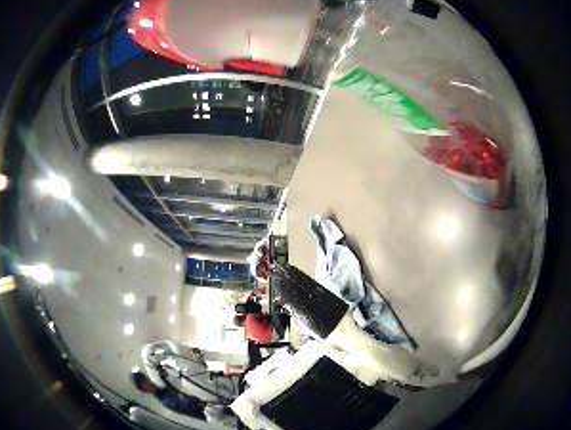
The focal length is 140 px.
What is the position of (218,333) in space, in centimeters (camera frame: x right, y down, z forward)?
(-267.3, 483.4, 450.2)

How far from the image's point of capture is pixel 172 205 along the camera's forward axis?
3.63m

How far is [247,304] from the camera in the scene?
2.70 metres

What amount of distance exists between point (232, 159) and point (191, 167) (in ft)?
1.71

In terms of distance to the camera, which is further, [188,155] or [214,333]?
[214,333]

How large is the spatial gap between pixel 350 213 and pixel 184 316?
24.524ft

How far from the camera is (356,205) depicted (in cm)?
32.1

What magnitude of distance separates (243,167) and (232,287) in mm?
6082

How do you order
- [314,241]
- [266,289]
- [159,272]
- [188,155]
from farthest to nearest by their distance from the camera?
1. [159,272]
2. [266,289]
3. [188,155]
4. [314,241]

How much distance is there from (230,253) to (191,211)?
2744 millimetres

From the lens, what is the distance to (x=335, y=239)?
36.6 cm

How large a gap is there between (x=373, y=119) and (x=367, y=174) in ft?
0.44

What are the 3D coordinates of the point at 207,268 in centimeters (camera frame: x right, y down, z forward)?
(-375.5, 261.1, 624.3)

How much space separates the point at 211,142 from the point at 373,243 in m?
1.86

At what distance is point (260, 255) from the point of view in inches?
73.24

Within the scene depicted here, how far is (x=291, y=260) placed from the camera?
2.594 feet

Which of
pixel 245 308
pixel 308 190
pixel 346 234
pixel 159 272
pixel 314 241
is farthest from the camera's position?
pixel 159 272

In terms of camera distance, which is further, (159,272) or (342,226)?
(159,272)

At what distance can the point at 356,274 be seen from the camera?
0.881 feet

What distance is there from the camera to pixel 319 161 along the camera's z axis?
541 mm

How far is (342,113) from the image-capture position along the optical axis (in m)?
0.38

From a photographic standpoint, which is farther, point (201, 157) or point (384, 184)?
point (201, 157)

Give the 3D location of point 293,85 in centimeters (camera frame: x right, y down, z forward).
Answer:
(9.1, -145.9, 126.3)
